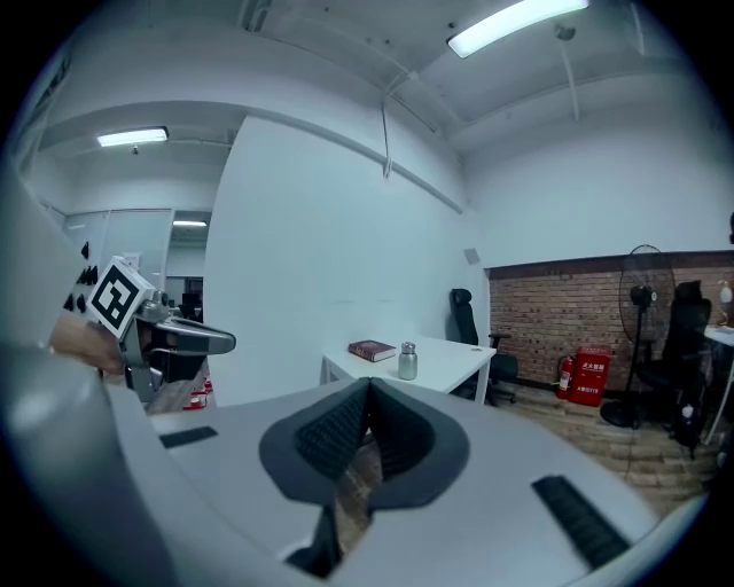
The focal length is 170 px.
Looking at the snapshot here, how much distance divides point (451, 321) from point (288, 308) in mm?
1568

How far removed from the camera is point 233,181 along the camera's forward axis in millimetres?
667

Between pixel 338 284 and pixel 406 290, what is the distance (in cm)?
56.9

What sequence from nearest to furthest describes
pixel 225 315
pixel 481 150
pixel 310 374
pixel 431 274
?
pixel 225 315, pixel 310 374, pixel 431 274, pixel 481 150

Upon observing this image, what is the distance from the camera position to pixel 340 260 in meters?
1.013

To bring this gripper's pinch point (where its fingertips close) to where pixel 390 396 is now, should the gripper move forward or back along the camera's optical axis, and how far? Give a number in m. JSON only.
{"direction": "back", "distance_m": 0.024}

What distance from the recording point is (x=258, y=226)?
0.757 metres

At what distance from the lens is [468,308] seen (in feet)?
5.794

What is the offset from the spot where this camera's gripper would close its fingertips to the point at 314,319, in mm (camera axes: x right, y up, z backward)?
(-291, -86, -809)

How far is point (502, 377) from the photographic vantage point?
1.251 m

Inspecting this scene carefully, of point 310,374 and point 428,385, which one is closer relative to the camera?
point 428,385

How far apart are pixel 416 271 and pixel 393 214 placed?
492 millimetres

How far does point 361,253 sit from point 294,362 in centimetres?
76.1

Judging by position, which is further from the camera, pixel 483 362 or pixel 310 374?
pixel 310 374

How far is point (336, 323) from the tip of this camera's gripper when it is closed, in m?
0.908

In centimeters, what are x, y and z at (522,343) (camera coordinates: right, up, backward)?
(184.8, -60.0, -165.4)

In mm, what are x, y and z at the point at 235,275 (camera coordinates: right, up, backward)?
(-632, 86, -698)

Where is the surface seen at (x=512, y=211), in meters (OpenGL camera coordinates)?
(1.700, 0.984, -1.609)

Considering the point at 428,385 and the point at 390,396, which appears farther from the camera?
the point at 428,385

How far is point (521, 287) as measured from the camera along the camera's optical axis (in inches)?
66.66

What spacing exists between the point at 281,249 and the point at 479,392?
1371 millimetres

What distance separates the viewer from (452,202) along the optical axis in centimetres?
178.0

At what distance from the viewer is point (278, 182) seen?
2.634ft

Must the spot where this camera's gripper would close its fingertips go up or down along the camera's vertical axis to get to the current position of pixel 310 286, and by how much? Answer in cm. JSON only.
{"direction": "up", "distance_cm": 9.5}

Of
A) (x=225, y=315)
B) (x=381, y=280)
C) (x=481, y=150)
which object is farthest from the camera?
(x=481, y=150)

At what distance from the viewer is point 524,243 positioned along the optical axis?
5.047 ft

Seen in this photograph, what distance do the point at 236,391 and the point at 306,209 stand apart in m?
1.036
